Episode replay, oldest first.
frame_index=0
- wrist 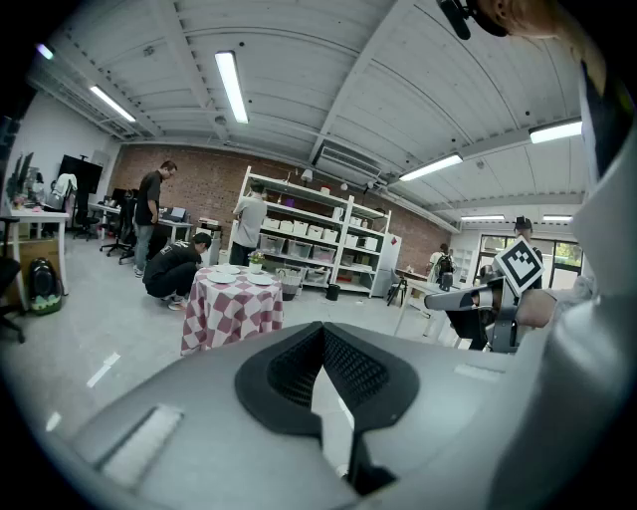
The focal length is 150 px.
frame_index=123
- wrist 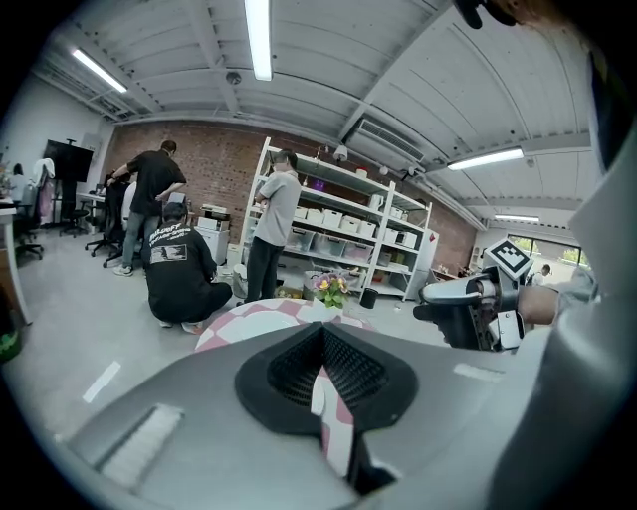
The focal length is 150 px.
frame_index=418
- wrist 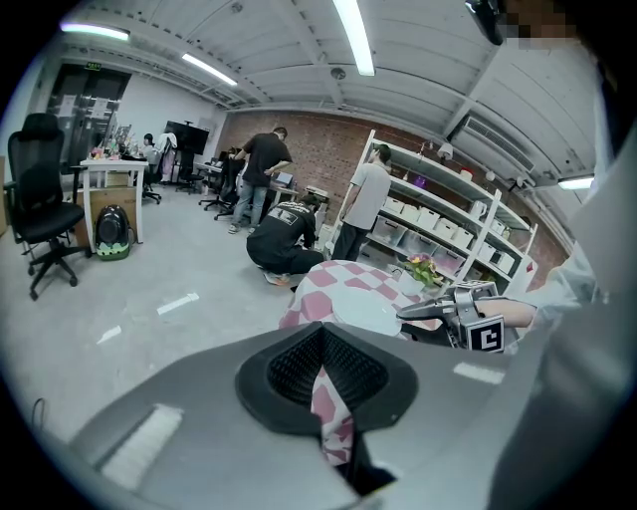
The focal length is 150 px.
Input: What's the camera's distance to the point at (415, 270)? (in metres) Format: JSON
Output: {"answer_m": 0.41}
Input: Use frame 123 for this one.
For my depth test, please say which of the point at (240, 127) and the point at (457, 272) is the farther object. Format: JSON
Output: {"answer": "point at (457, 272)"}
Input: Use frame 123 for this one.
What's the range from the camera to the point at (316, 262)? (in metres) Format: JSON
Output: {"answer_m": 2.10}
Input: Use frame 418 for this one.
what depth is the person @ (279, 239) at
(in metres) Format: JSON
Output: {"answer_m": 1.13}
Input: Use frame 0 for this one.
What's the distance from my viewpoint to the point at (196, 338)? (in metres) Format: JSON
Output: {"answer_m": 0.62}
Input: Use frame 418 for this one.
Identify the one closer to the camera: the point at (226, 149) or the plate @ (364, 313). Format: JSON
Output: {"answer": "plate @ (364, 313)"}
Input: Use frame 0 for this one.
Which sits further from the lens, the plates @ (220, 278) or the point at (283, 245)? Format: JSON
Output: {"answer": "point at (283, 245)"}
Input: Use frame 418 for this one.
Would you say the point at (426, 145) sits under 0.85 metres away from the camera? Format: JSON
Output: {"answer": false}
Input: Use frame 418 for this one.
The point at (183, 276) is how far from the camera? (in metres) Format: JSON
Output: {"answer_m": 0.92}
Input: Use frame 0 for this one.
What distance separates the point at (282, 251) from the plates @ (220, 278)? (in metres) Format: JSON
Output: {"answer_m": 2.01}
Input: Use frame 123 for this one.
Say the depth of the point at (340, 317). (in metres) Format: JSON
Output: {"answer_m": 0.48}
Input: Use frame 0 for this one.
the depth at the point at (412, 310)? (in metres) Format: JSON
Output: {"answer_m": 2.87}
